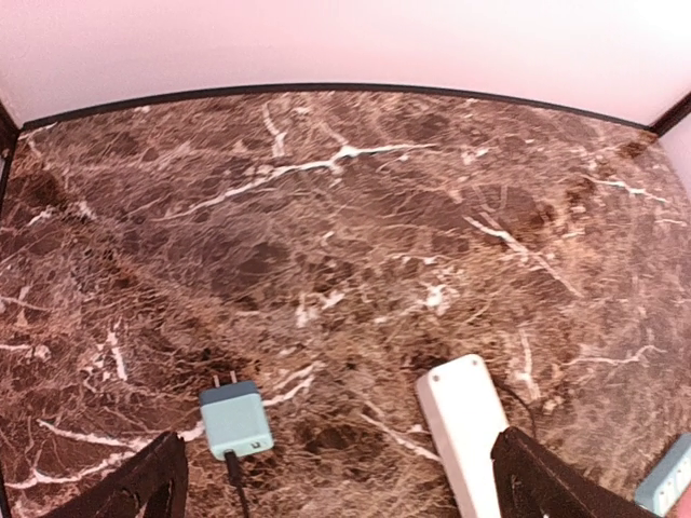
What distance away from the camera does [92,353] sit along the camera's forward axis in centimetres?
23.8

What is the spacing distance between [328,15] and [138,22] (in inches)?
7.27

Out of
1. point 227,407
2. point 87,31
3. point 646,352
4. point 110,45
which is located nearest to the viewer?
point 227,407

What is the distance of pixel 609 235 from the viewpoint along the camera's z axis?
1.311 feet

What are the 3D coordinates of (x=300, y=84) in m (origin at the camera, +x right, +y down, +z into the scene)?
(-0.040, -0.197, 0.382)

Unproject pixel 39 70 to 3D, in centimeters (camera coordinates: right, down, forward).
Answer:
(-30.4, -19.5, 25.9)

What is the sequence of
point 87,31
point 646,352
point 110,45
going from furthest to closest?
point 646,352 → point 110,45 → point 87,31

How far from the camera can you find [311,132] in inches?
13.80

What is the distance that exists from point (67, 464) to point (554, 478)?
30.8 cm

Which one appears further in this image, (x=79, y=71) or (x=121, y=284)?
(x=79, y=71)

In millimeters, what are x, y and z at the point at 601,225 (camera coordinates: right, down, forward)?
(352, -47, 403)

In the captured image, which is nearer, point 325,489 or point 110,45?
point 325,489

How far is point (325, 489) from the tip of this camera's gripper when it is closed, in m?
0.187

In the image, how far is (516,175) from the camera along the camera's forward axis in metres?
0.392

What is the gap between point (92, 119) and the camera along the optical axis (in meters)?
0.309

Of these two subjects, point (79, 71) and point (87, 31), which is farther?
point (79, 71)

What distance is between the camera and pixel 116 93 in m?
0.325

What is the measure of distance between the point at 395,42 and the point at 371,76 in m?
0.053

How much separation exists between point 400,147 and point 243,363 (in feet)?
0.843

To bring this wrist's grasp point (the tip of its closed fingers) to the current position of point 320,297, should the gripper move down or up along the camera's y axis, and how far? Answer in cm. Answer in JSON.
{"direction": "up", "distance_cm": 2.5}

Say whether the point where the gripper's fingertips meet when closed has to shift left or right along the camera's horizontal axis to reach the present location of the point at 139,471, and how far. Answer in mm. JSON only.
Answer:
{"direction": "left", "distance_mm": 49}

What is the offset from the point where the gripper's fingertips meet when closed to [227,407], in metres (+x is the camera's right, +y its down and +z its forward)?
(-0.073, 0.041, 0.128)

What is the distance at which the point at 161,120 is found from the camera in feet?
1.061

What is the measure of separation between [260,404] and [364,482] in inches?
4.12

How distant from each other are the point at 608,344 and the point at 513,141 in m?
0.272

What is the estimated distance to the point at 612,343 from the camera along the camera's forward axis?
33.9cm

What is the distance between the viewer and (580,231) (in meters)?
0.387
